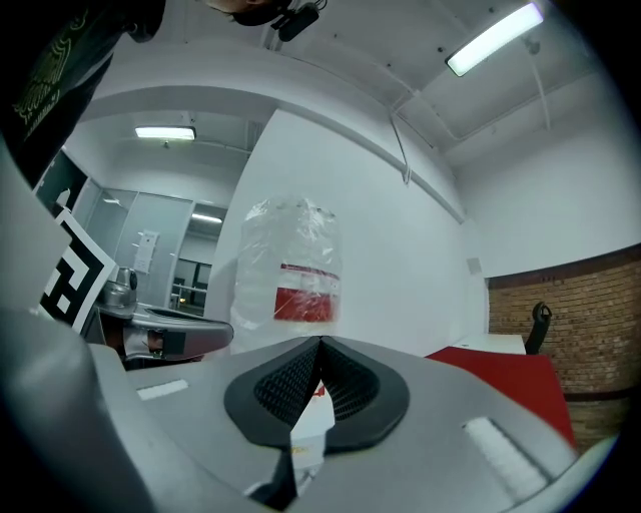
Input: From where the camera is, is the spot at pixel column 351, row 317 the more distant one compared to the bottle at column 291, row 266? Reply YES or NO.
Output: YES
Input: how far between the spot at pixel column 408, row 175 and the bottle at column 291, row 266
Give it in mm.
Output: Just about 1183 mm.
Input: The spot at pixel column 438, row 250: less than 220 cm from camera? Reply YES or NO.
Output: YES
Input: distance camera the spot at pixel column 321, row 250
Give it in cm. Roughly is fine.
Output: The camera is 28 cm from the spot at pixel column 321, row 250.
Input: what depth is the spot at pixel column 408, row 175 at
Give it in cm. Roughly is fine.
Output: Roughly 97 cm from the viewpoint.
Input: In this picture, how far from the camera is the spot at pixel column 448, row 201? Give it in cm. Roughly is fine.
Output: 120 cm or so.
